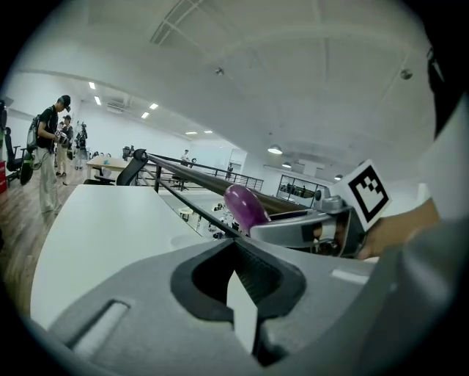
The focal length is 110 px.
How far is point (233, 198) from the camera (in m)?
0.154
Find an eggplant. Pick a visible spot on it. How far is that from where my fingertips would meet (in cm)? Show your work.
Where the fingertips would meet: pixel (242, 237), depth ≈ 11.0 cm
Eggplant: pixel (245, 208), depth ≈ 14.4 cm
Ahead = object depth - fingertip depth = 14.4 - 11.0 = 3.4 cm
Right of the fingertips ≈ 0.7 cm
Down from the fingertips ≈ -2.5 cm
Distance = √(ahead² + right² + down²) = √(3.4² + 0.7² + (-2.5)²) = 4.3 cm
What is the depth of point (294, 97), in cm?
239.2
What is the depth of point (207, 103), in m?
2.684
